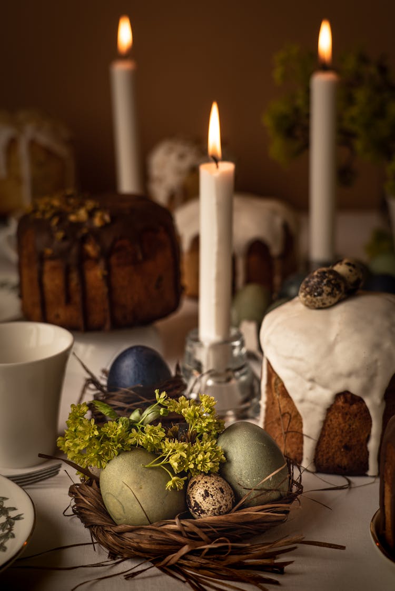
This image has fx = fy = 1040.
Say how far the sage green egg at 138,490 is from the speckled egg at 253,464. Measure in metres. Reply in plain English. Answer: The distance from the sage green egg at 138,490 to the speckled egg at 253,464 is 0.072 m.
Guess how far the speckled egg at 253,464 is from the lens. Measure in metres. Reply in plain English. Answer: The distance from the camera to the speckled egg at 253,464 is 0.640 m.
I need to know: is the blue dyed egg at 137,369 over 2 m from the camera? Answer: no
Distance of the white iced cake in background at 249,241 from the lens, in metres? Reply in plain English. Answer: Measured from the camera, the white iced cake in background at 249,241 is 0.994 m away.
